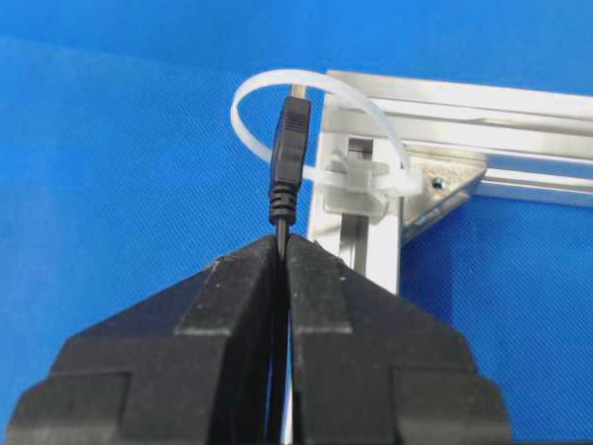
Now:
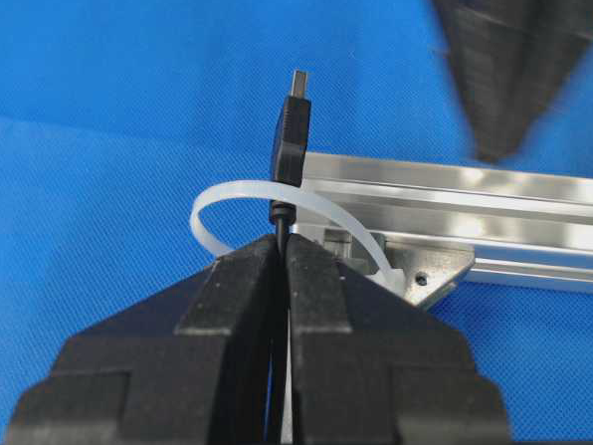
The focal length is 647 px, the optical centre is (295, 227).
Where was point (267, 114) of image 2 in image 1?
[289, 44]
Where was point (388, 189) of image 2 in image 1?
[407, 104]
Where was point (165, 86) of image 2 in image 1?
[191, 17]
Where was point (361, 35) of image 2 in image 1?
out of view
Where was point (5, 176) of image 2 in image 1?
[41, 98]
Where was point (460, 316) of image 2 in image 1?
[471, 226]
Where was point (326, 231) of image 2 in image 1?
[350, 140]
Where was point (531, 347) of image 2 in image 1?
[538, 254]
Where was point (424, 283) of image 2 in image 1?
[440, 188]
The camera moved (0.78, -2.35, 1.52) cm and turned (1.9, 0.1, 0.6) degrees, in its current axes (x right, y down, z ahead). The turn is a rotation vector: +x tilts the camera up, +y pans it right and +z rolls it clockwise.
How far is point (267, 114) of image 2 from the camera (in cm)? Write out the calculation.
In image 1: (289, 44)
Lens distortion: small
Without the rotation = (289, 44) rotated by (-1.9, -0.1, -0.6) degrees = (286, 67)
Shift in y = 67 - 114 = -47 px
Pixels from centre = 67 - 227 = -160 px
Depth = (focal length · move down - pixels from centre · move ahead) / shift = (647 · (-2.35) - (-160) · 1.52) / (-47) = (-1520.45 - (-243.2)) / (-47) = -1277.25 / (-47) = 27.2 cm
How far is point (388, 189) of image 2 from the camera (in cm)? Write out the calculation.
In image 1: (407, 104)
Lens distortion: small
Without the rotation = (407, 104) rotated by (-1.9, -0.1, -0.6) degrees = (404, 125)
Shift in y = 125 - 189 = -64 px
Pixels from centre = 125 - 227 = -102 px
Depth = (focal length · move down - pixels from centre · move ahead) / shift = (647 · (-2.35) - (-102) · 1.52) / (-64) = (-1520.45 - (-155.04)) / (-64) = -1365.41 / (-64) = 21.3 cm
